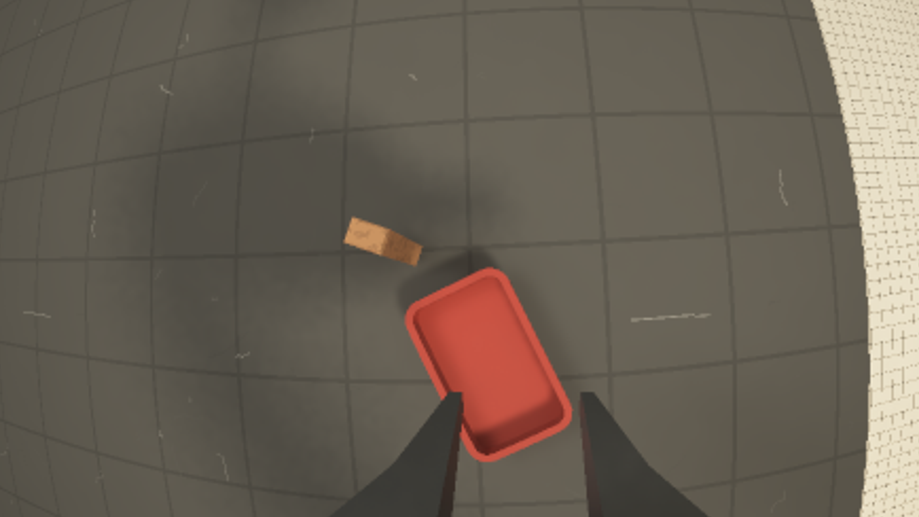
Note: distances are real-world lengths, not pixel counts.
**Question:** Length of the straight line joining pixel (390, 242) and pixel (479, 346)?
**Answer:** Approx. 2.6 inches

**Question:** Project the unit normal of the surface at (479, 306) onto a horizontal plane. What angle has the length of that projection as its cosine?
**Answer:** Approx. 90 deg

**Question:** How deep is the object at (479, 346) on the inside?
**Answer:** Approx. 0.4 inches

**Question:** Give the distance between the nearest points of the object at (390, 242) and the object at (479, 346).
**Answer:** Approx. 0.6 inches

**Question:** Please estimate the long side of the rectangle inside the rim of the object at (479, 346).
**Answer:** Approx. 2.6 inches

